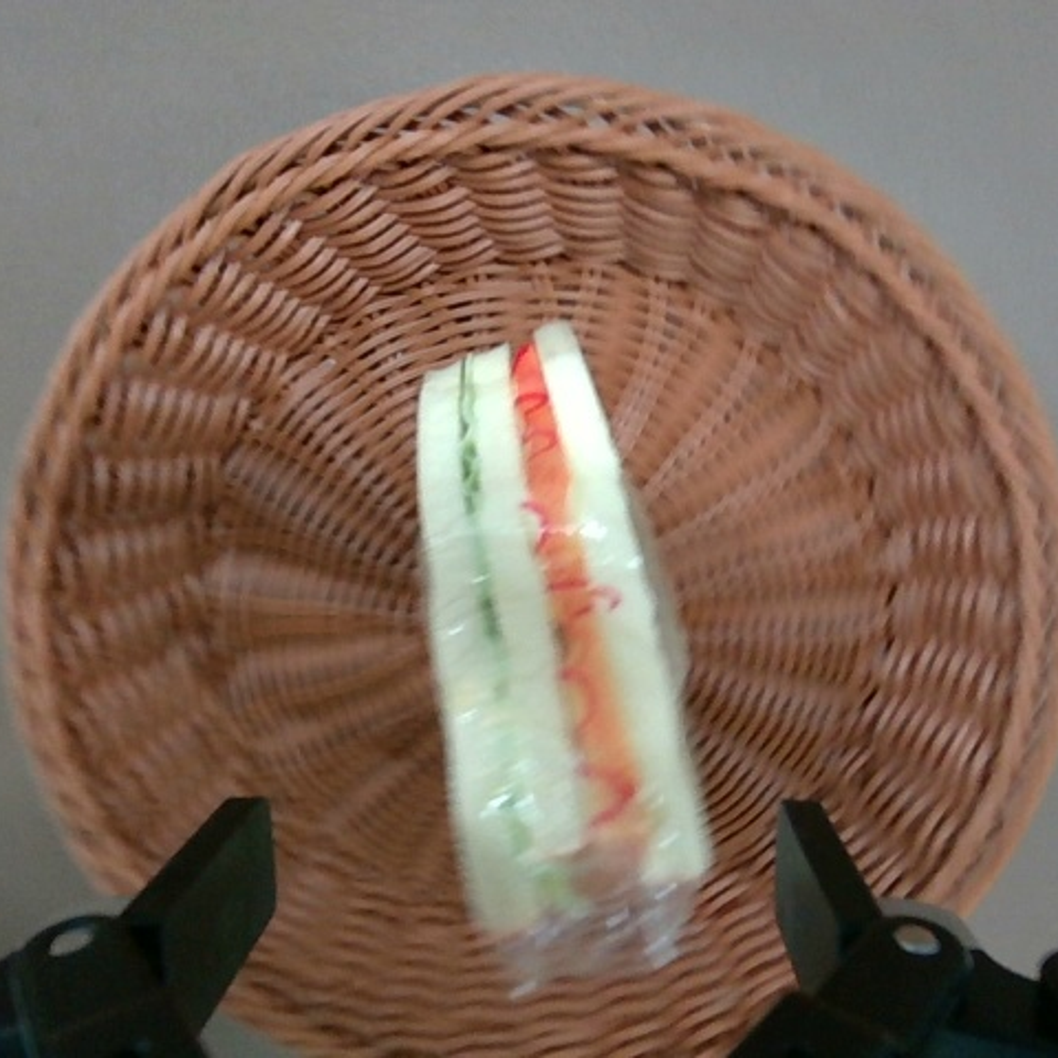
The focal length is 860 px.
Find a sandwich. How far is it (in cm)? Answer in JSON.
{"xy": [556, 664], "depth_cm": 17.9}
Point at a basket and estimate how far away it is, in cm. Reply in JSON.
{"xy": [195, 397], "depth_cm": 24.8}
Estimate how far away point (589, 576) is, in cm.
18.4
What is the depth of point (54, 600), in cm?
23.7
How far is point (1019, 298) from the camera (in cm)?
27.2
